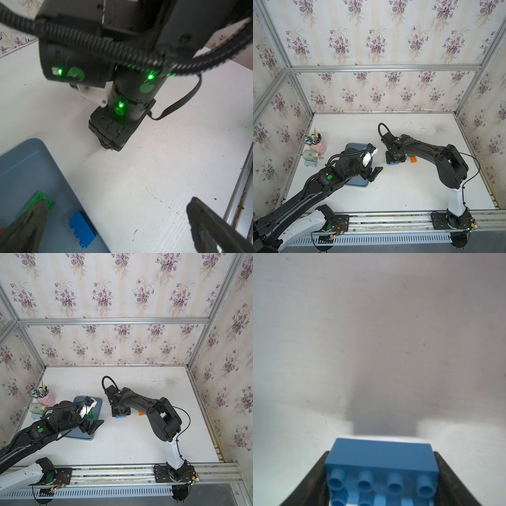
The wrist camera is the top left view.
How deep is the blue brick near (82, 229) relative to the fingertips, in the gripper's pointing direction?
69 millimeters
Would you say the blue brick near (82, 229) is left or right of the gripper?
left
